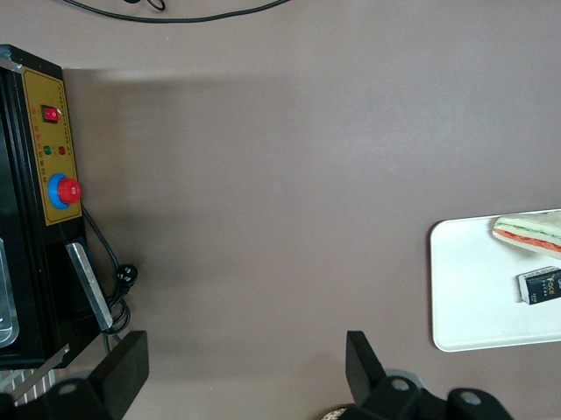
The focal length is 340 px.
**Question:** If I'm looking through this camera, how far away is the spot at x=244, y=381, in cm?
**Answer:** It's about 63.1 centimetres away.

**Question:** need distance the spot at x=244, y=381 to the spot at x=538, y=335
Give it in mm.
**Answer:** 557 millimetres or so.

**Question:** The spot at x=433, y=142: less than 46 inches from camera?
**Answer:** yes

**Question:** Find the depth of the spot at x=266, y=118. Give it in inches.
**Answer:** 22.0 inches or so.

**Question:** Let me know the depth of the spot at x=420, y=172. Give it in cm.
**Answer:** 58.1 centimetres or so.

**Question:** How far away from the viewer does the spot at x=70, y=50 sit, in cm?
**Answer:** 53.0 centimetres.

